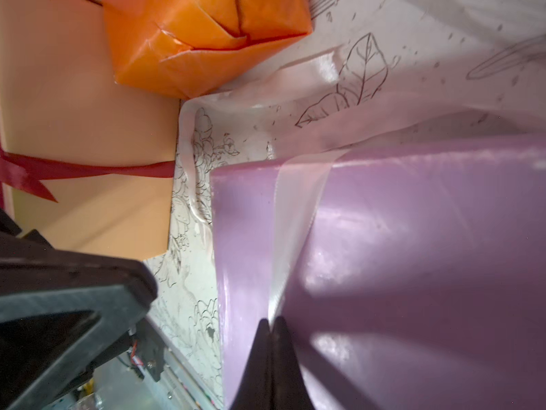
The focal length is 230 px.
Query: From the camera, how far is pixel <158, 134>?
Result: The image puts pixel <158, 134> at a depth of 24.5 cm.
Query: farther from camera: pixel <182, 115> or the pale ribbon near <304, 213>?
Result: Between pixel <182, 115> and the pale ribbon near <304, 213>, the greater distance from the camera belongs to pixel <182, 115>.
Query: How far off is pixel <313, 256> from the pale ribbon near <304, 213>?
Result: The pale ribbon near <304, 213> and pixel <313, 256> sit about 1.5 cm from each other.
